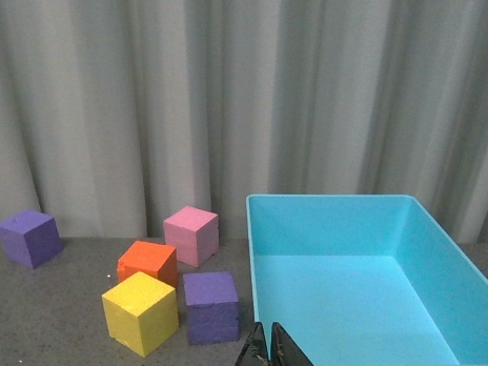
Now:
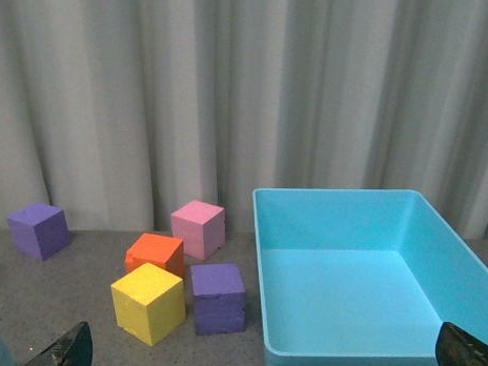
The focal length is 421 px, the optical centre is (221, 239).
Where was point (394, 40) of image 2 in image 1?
[388, 44]
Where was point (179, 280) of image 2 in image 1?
[171, 289]
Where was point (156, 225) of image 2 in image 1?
[149, 231]
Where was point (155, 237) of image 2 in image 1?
[147, 245]
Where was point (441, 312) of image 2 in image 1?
[437, 320]
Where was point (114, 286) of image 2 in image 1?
[105, 296]
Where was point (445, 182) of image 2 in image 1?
[440, 186]
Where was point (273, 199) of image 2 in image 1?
[267, 205]
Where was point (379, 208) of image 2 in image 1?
[373, 213]
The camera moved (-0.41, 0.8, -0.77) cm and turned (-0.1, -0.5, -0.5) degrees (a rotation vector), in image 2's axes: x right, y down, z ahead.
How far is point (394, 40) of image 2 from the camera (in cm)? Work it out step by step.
Same point in image 1: (388, 44)
Lens distortion: small
Without the rotation = (388, 44) rotated by (0.1, 0.5, 0.5) degrees = (394, 44)
Shift in y = 44 - 40 = 4 px, too small to triangulate
Depth ≈ 57.1 cm
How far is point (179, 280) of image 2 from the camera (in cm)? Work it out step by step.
Same point in image 1: (171, 289)
Lens distortion: small
Without the rotation = (171, 289) rotated by (0.1, 0.5, 0.5) degrees = (174, 288)
Shift in y = 288 - 280 = 8 px, too small to triangulate
Depth ≈ 47.6 cm
